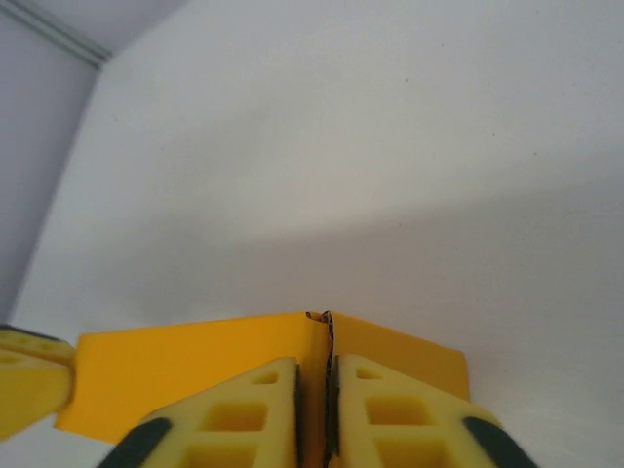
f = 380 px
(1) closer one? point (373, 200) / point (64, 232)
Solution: point (373, 200)
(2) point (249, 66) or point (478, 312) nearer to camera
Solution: point (478, 312)
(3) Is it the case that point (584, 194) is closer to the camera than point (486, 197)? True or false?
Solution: true
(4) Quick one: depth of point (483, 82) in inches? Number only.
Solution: 7.8
